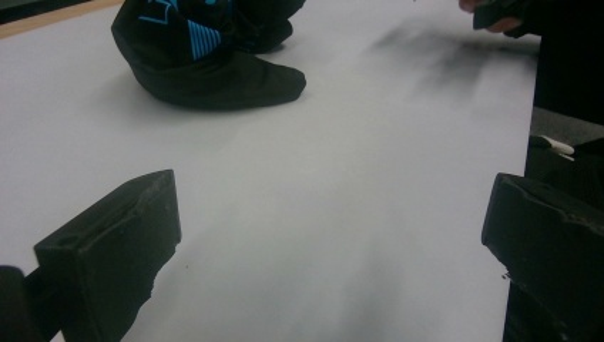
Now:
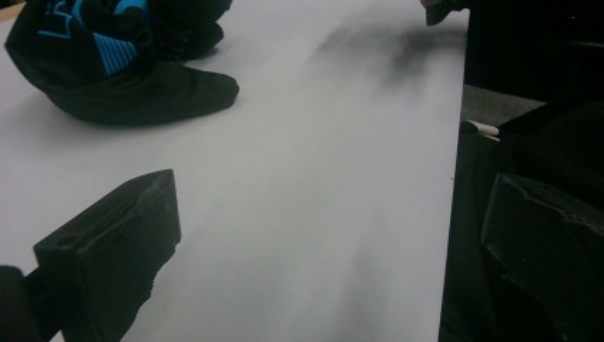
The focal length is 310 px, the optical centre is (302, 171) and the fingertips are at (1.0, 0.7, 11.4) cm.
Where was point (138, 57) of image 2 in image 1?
[221, 45]
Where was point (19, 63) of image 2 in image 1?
[120, 43]
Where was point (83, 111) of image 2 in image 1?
[165, 92]
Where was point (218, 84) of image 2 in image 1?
[288, 77]
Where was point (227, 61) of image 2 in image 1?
[294, 57]
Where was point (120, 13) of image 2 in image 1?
[212, 3]
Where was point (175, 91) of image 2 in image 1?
[248, 81]
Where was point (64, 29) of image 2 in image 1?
[163, 15]
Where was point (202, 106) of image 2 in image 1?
[271, 96]
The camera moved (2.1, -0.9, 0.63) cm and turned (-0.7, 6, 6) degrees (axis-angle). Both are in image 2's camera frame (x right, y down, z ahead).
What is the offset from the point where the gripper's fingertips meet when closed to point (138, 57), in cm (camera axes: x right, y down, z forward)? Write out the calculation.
Match in image 1: (221, 45)
Lens distortion: small
Without the rotation = (221, 45) rotated by (0.7, -6, -6) degrees = (171, 47)
Parallax in x = 171 - 138 = 33 px
Pixels from centre = 171 - 302 = -131 px
Depth = (focal length * move right - pixels from centre * move ahead) / parallax = (310 * 2.1 - (-131) * 0.63) / 33 = (651 - (-82.53)) / 33 = 733.53 / 33 = 22.2 cm
Right of the camera = (x - centre x) * depth / focal length = (138 - 302) * 22.2 / 310 = -11.7 cm
Down from the camera = (y - centre y) * depth / focal length = (57 - 171) * 22.2 / 310 = -8.2 cm
From the fingertips = (right, down, depth) - fingertips = (-11.7, -8.2, 22.2) - (1.0, 0.7, 11.4) = (-12.7, -8.9, 10.8) cm
Between the fingers? no
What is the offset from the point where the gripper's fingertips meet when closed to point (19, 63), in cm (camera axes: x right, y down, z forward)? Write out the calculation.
Match in image 1: (120, 43)
Lens distortion: small
Without the rotation = (120, 43) rotated by (0.7, -6, -6) degrees = (58, 52)
Parallax in x = 58 - 19 = 39 px
Pixels from centre = 58 - 302 = -244 px
Depth = (focal length * move right - pixels from centre * move ahead) / parallax = (310 * 2.1 - (-244) * 0.63) / 39 = (651 - (-153.72)) / 39 = 804.72 / 39 = 20.6 cm
Right of the camera: about -19.0 cm
Down from the camera: about -7.2 cm
From the fingertips = (right, down, depth) - fingertips = (-19.0, -7.2, 20.6) - (1.0, 0.7, 11.4) = (-20.0, -7.9, 9.2) cm
Between the fingers? no
